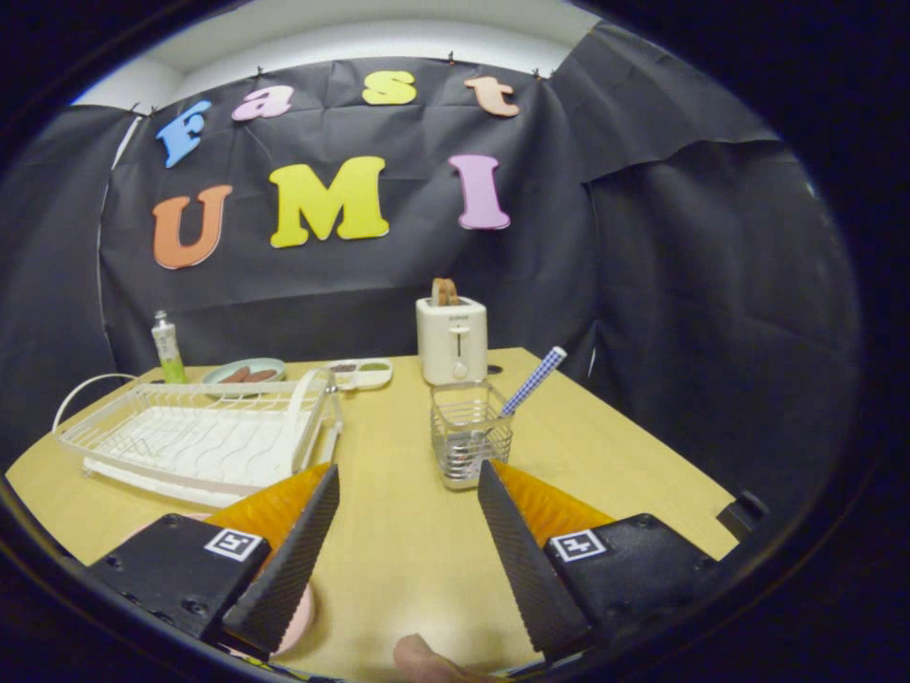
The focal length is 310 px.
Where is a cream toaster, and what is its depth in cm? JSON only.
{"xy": [451, 340], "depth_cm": 53.8}
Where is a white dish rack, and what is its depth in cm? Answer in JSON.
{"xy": [202, 441], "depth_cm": 36.2}
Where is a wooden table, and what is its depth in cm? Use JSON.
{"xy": [405, 530], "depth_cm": 23.9}
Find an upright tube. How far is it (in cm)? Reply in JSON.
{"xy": [167, 347], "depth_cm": 55.6}
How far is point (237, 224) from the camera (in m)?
0.76
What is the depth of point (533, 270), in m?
0.88
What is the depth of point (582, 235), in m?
0.83
